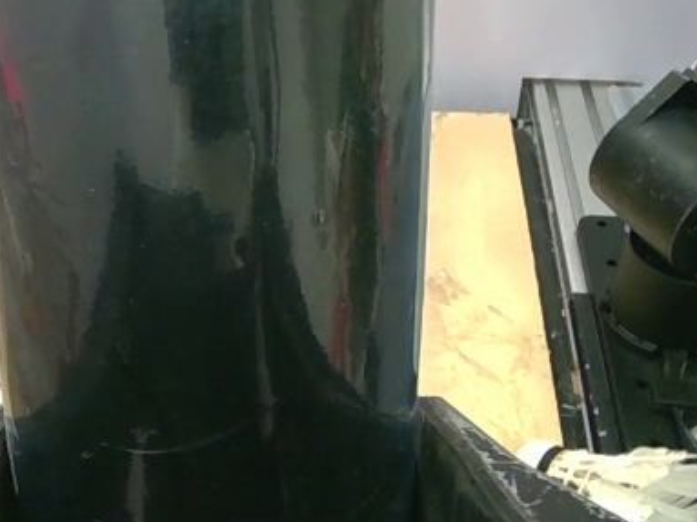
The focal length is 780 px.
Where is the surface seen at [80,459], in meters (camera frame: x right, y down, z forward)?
(-0.035, 0.026, 0.097)

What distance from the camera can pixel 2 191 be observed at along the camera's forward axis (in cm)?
9.3

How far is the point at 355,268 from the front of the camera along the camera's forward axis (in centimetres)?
9.7

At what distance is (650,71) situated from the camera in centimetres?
69.7

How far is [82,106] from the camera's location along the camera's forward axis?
0.084m

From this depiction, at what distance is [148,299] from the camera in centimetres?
8.9

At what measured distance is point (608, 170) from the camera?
403 mm

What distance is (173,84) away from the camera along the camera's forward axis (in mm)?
83

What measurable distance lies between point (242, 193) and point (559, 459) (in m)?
0.331

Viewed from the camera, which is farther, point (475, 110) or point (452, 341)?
point (475, 110)

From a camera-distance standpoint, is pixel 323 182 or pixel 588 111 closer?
pixel 323 182

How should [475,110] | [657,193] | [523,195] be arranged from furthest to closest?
[475,110] > [523,195] > [657,193]

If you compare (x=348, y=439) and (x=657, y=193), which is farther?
(x=657, y=193)

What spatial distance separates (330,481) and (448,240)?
45.6cm

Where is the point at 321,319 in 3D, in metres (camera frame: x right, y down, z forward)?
(-0.004, 0.007, 0.096)

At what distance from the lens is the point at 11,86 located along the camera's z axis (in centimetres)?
8.7

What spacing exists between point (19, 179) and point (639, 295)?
0.400 meters

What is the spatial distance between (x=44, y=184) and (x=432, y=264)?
0.451 metres

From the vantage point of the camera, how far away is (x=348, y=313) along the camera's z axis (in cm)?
9.8

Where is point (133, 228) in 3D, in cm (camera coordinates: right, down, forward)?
(-2.4, -0.4, 8.7)

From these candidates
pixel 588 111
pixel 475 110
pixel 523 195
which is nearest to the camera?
pixel 523 195
